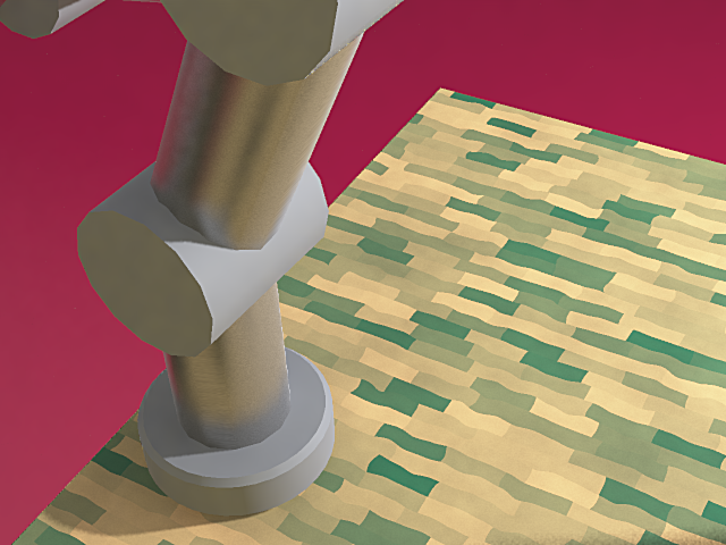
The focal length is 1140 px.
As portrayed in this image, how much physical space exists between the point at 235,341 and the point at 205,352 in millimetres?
18

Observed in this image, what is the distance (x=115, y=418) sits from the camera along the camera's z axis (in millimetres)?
1952

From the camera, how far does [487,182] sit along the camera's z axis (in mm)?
926

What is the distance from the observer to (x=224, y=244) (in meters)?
0.57

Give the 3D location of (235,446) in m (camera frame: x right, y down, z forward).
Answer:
(-0.076, 0.104, 0.680)

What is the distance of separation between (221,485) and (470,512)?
14.9 centimetres

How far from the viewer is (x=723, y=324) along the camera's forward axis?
794 mm

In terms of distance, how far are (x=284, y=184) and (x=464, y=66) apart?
7.477ft

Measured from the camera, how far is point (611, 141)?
961mm

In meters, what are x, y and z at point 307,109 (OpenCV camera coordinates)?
(-0.024, -0.070, 0.494)

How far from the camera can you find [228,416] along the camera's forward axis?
66.1cm

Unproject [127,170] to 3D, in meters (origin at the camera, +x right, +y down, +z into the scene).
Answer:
(-0.516, -0.223, 2.491)

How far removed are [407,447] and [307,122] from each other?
28.7cm

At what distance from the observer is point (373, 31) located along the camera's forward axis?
289.9 cm

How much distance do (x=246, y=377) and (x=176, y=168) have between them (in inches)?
6.11

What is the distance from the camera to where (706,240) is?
86.2 centimetres

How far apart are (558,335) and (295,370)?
190 millimetres

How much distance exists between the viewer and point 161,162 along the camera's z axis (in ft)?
1.81
